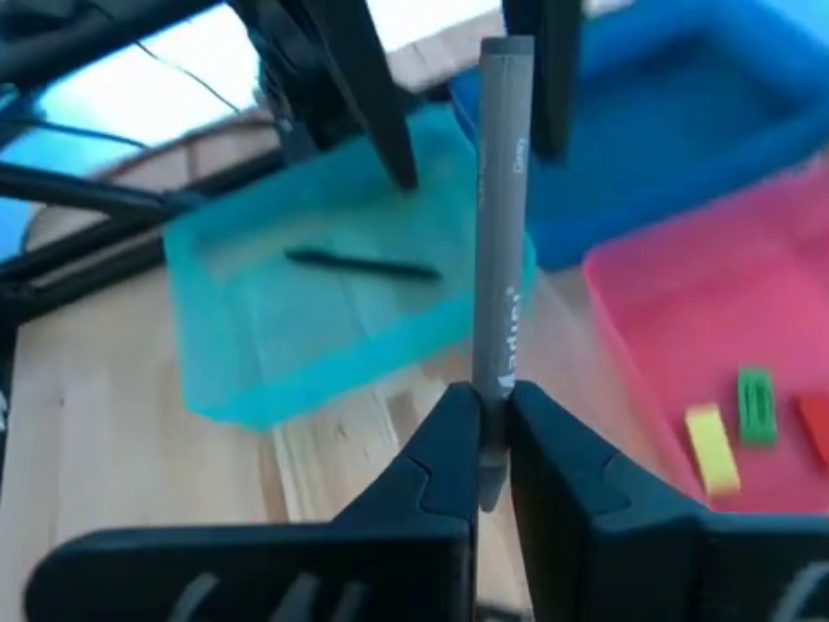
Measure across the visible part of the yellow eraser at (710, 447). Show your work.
Physical size ≈ 5.5 cm
Edges: (698, 407), (726, 496)
Size in pixels = √((726 − 698)² + (496 − 407)²) = 93 px
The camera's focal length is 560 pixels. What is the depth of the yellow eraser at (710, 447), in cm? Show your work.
Depth = focal length × physical size / size in pixels = 560 × 5.5 / 93 = 33.1 cm
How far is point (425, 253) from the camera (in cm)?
47.3
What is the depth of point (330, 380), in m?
0.393
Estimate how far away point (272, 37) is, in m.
0.399
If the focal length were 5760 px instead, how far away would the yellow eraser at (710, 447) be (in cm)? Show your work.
Depth = focal length × physical size / size in pixels = 5760 × 5.5 / 93 = 340.6 cm
